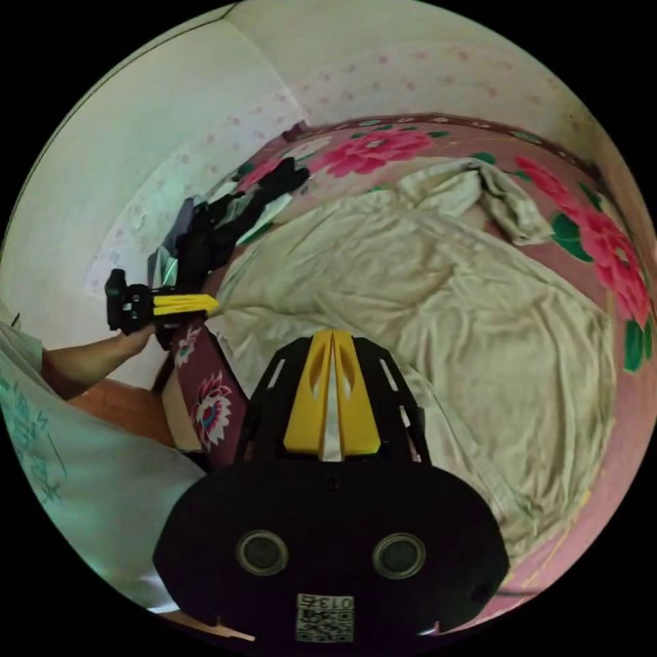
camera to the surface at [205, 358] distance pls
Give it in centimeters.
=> 43.3 cm
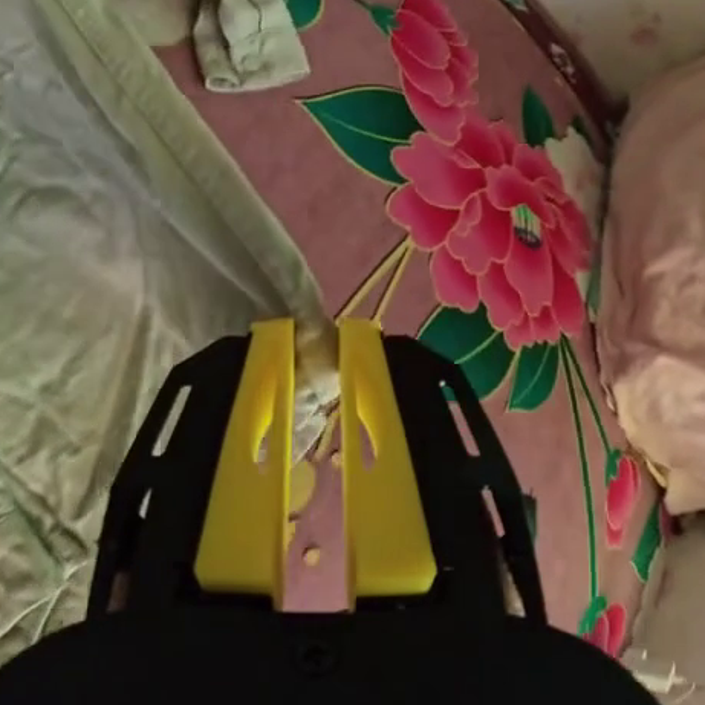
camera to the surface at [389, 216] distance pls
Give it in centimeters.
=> 47.5 cm
